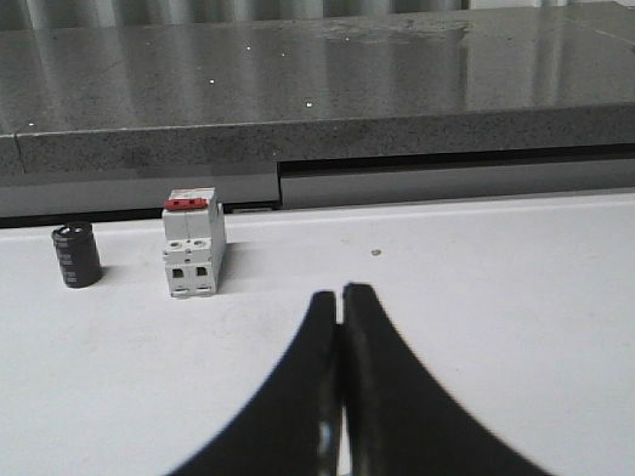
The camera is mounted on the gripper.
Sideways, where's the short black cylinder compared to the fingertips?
Left by 8.2 inches.
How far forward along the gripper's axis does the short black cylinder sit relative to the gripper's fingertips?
About 12.6 inches.
